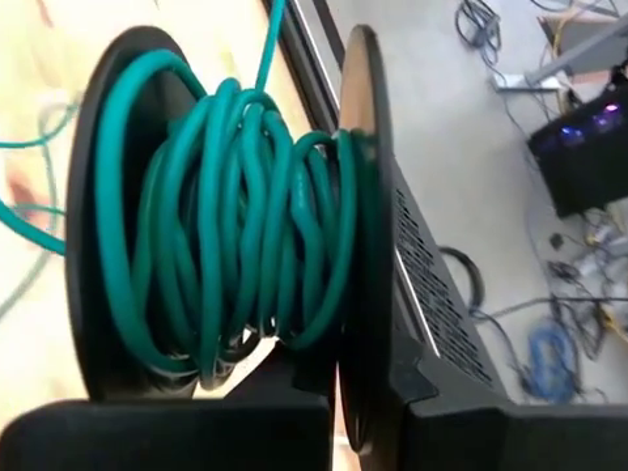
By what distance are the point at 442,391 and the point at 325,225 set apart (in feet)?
0.12

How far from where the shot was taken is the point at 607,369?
1957 millimetres

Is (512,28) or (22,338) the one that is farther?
(512,28)

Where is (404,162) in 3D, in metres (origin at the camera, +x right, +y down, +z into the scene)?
(0.346, -0.279, 1.638)

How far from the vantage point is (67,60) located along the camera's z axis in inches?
10.51

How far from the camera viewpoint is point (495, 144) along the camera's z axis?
2.04 metres

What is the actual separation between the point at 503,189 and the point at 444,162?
381 mm

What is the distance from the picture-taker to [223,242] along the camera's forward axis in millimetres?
80

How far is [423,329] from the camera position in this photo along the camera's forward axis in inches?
13.67

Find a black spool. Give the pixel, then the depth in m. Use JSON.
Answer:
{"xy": [88, 249], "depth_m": 0.069}

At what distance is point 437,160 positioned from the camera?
175.5cm

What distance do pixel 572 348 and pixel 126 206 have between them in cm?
217.5

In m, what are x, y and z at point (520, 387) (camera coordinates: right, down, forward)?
(0.768, 0.569, 1.595)

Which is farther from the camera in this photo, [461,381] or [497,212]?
[497,212]

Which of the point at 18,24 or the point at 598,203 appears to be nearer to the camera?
the point at 18,24

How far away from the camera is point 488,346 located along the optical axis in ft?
5.15

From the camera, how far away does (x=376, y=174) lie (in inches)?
2.65

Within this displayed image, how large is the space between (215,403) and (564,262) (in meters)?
2.34
